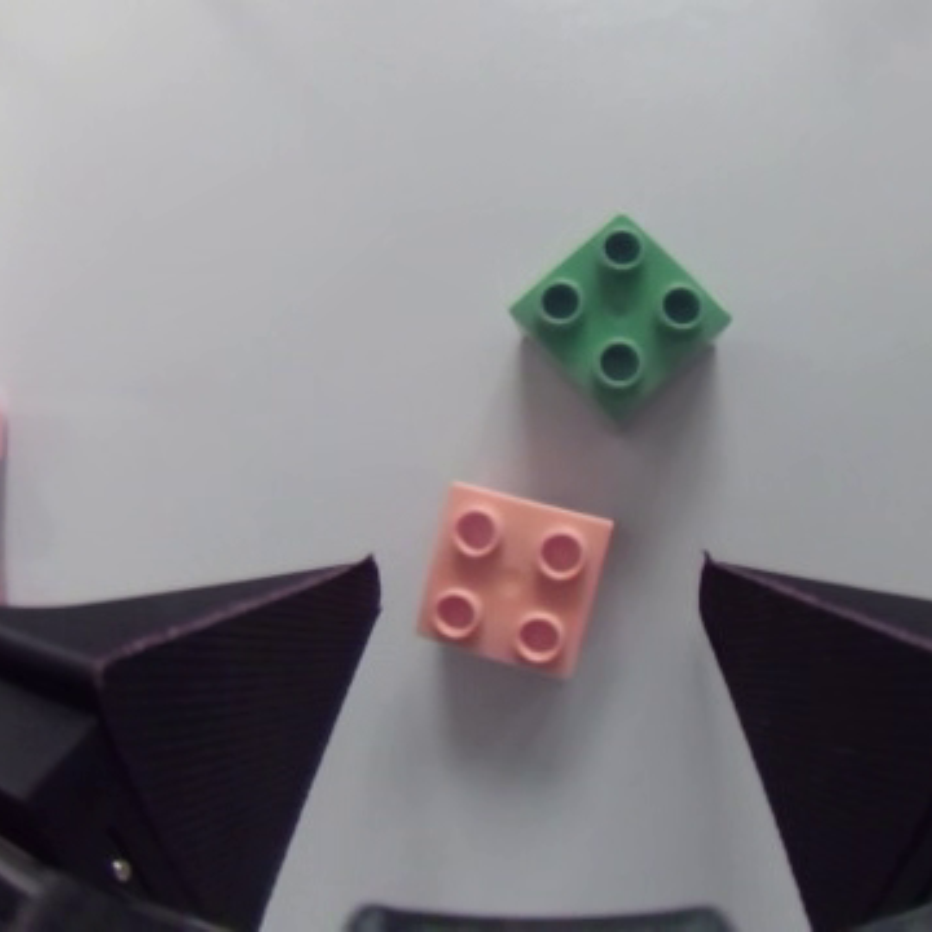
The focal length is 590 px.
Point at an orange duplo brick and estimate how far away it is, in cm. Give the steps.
Pixel: (519, 581)
Opposite edges: (432, 559), (593, 600)
Apparent size = sqrt((593 - 432)^2 + (600 - 559)^2) = 166 px
Physical size: about 3.0 cm
Distance = focal length * physical size / apparent size = 590 * 3.0 / 166 = 10.7 cm
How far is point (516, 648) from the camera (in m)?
0.10
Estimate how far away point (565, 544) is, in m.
0.10
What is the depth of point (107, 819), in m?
0.03
